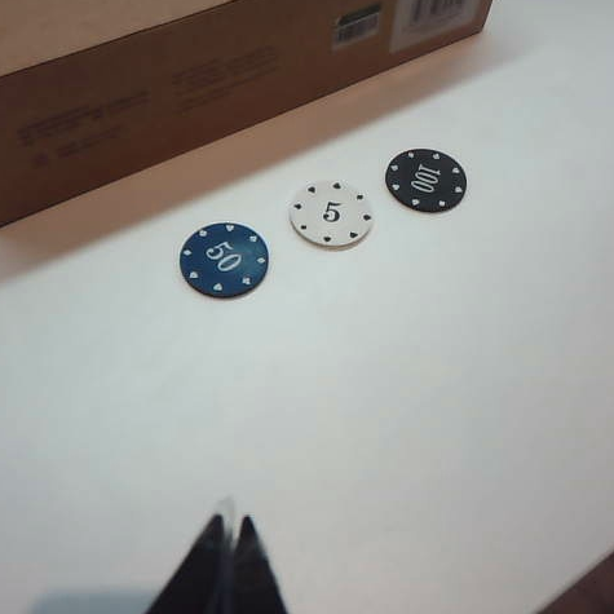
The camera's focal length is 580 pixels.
- If we keep only the pixel columns to the left of the white chip located at (x=330, y=213)'s center, is the black chip located at (x=424, y=179)'s center kept?
- no
- Counting pixel columns from the left edge, does the black chip located at (x=424, y=179) sit in a lower-numbered column than the white chip located at (x=330, y=213)?
- no
